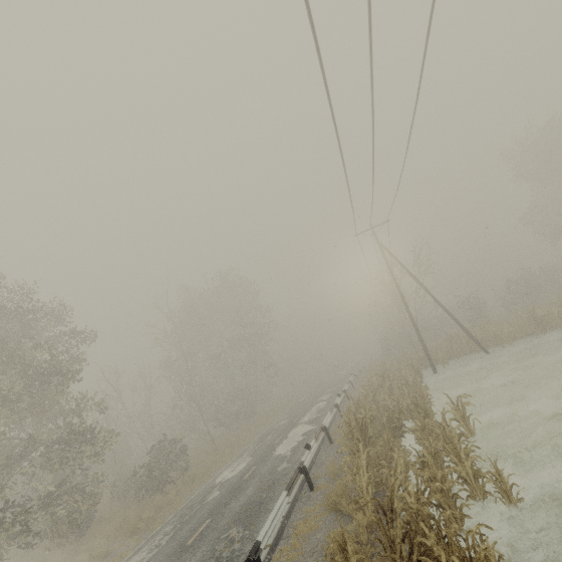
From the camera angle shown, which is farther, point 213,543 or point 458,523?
point 213,543

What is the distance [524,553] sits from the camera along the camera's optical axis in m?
6.08

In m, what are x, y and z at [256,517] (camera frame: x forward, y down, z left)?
(10.85, 8.29, 0.85)

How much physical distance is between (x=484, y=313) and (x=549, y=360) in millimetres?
19616

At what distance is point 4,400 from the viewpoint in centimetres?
1359

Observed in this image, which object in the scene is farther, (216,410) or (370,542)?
(216,410)

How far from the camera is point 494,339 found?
2444 cm

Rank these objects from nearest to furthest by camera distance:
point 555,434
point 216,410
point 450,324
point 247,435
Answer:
point 555,434
point 247,435
point 216,410
point 450,324

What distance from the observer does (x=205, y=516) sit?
12.8m

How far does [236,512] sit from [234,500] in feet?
4.84

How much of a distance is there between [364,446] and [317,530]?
11.8 ft

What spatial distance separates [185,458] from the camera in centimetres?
2402

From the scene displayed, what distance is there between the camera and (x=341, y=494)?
10407 mm

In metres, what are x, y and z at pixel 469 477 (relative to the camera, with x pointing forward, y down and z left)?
(7.82, 4.96, -4.73)

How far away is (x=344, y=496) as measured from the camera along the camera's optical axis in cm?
934

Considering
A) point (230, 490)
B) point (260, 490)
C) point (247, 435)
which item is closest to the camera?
point (260, 490)

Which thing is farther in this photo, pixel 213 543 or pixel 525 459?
pixel 213 543

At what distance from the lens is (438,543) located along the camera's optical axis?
19.0 feet

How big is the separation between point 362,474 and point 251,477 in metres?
8.96

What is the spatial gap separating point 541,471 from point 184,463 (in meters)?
26.0
